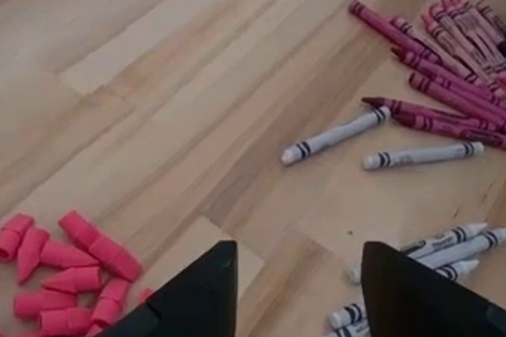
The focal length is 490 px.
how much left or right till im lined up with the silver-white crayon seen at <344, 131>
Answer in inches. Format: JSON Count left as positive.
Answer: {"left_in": -1.6}
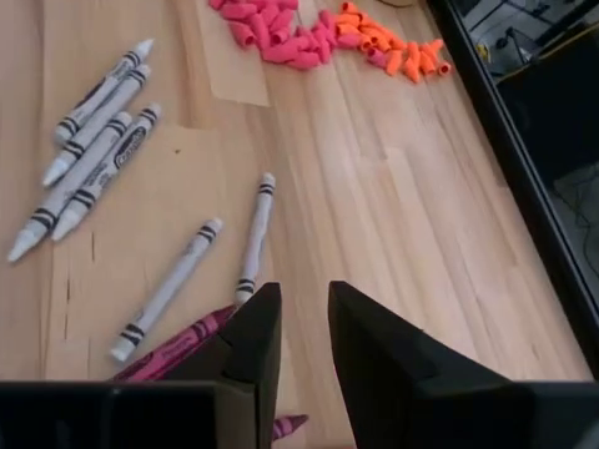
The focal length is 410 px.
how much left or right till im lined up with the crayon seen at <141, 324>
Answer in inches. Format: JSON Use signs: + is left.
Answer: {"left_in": 2.6}
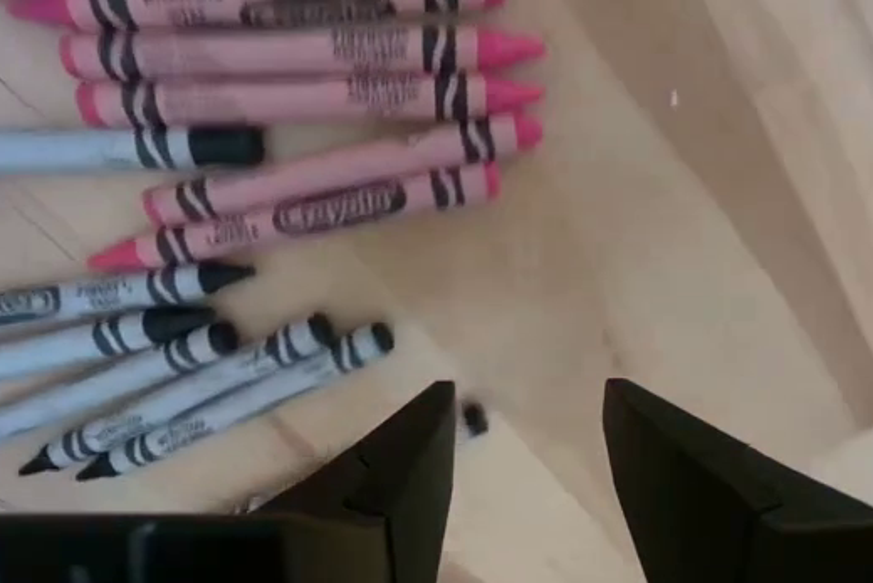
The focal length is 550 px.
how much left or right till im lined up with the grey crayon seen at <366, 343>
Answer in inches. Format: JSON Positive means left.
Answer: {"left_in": 1.5}
